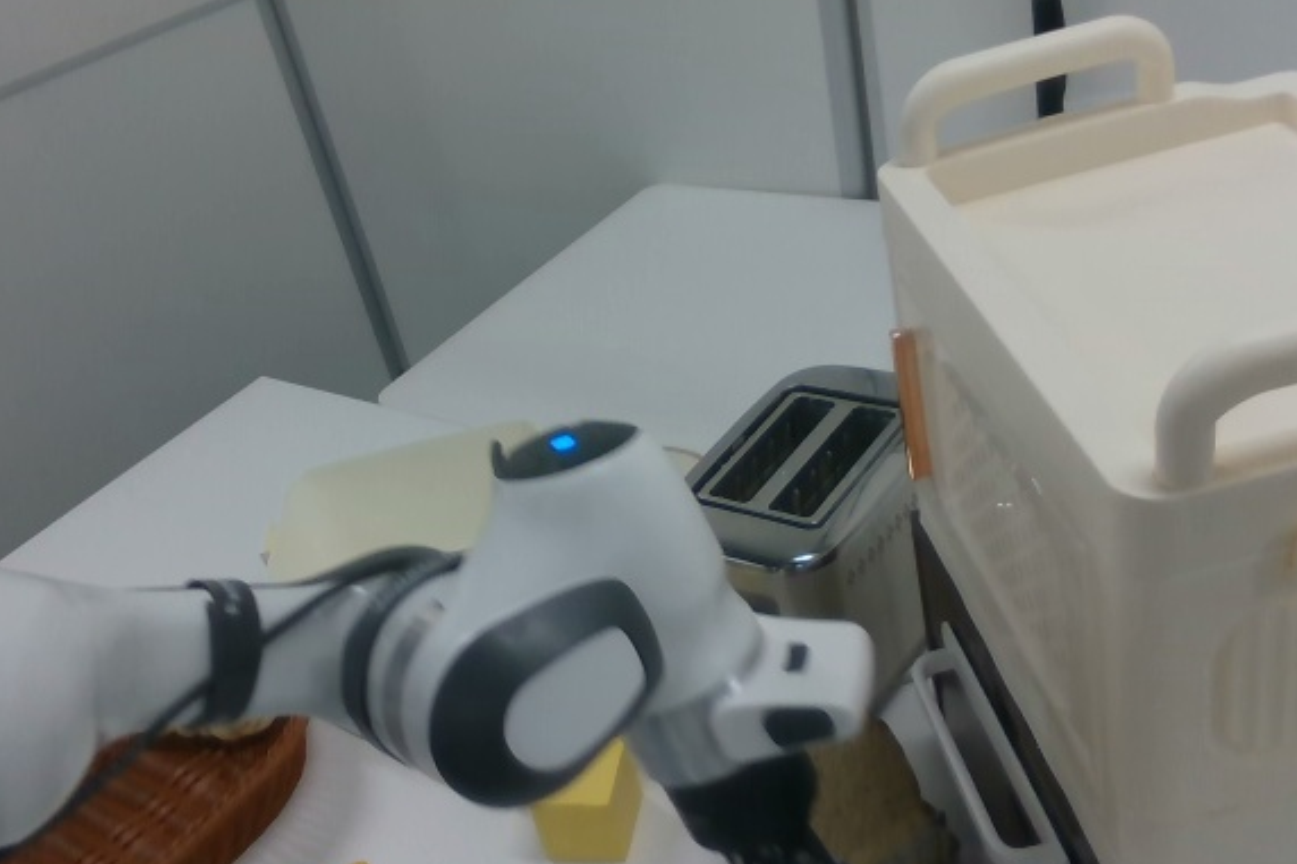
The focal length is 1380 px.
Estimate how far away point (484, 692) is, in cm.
56.7
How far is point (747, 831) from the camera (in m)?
0.68
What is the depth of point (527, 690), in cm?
56.7
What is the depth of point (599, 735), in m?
0.59
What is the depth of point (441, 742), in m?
0.57
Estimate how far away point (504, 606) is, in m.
0.58
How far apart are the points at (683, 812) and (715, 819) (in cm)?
2.1
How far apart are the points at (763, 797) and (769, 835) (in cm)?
2.2
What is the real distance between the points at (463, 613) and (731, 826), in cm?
19.2
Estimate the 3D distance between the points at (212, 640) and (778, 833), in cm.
29.0
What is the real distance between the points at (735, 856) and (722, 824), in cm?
2.2
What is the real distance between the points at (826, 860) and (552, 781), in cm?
18.5
